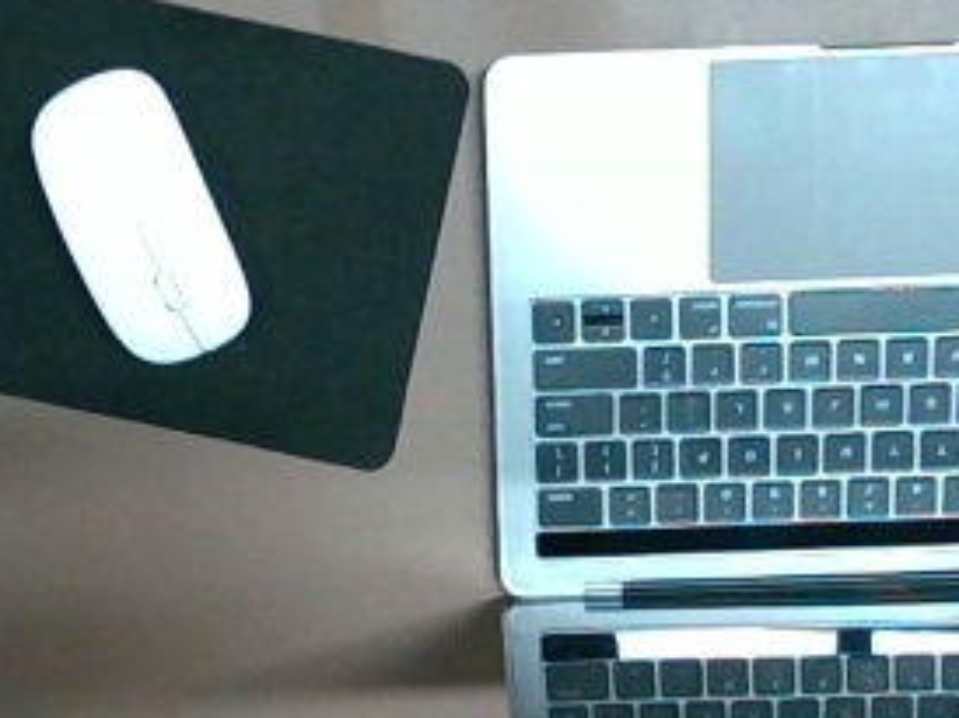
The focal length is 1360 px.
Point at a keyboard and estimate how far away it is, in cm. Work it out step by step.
Pixel: (708, 422)
Opposite edges: (880, 288), (889, 540)
Size in the image = sqrt((889 - 880)**2 + (540 - 288)**2) = 252 px
Actual size ~ 9.9 cm
Depth = focal length * actual size / size in the image = 1360 * 9.9 / 252 = 53.4 cm
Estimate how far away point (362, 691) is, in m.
0.557
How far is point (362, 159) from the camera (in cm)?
52.3
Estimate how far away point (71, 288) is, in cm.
53.4
